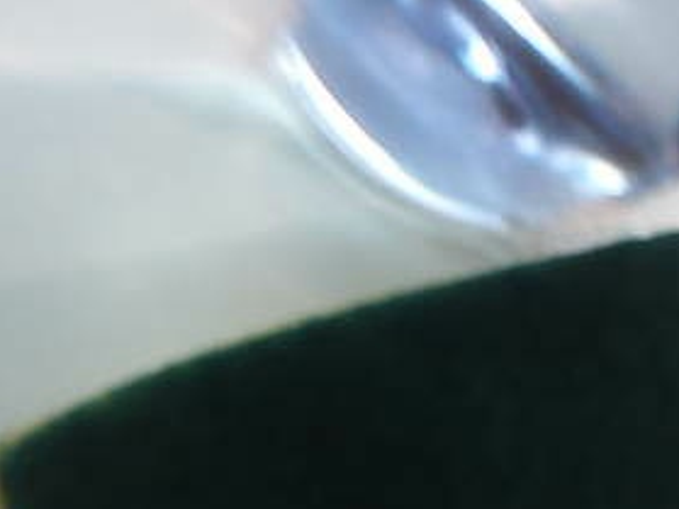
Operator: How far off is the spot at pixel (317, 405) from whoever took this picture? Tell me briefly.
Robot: 8.8 cm from the camera.
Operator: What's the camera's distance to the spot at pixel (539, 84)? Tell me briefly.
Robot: Looks like 13.6 cm.
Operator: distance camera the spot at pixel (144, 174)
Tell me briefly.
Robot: 12.0 cm, roughly.
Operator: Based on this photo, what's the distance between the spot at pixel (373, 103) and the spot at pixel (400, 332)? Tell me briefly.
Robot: About 4.1 cm, straight-line.
